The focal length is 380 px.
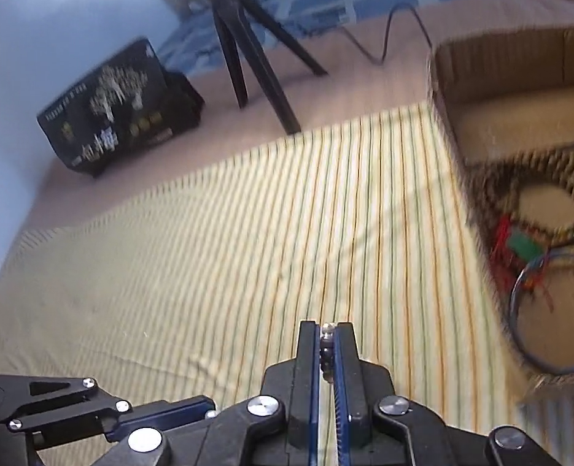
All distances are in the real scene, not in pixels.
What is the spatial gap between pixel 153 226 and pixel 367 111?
9.75 inches

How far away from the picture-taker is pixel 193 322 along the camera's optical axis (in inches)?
11.05

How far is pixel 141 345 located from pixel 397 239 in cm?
22.0

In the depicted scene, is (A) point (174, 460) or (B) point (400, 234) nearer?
(A) point (174, 460)

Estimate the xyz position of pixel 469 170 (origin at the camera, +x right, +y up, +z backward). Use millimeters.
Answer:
(128, 45, -241)

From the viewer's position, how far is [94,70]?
42.6 centimetres

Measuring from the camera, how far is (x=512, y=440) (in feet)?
0.194

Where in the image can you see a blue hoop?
(567, 316)

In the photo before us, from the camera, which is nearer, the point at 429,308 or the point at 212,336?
the point at 429,308

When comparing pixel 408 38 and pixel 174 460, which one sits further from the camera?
pixel 408 38

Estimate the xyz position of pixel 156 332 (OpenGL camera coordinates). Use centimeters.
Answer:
(-10.9, -8.1, -29.2)

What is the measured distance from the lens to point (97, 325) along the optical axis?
1.082 feet

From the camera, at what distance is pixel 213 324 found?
27.2 cm

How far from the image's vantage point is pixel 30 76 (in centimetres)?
61.4

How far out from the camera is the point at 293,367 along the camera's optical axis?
9.9 centimetres

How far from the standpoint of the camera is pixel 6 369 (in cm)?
36.0

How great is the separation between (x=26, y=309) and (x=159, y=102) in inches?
12.93

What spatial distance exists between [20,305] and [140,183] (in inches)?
9.81
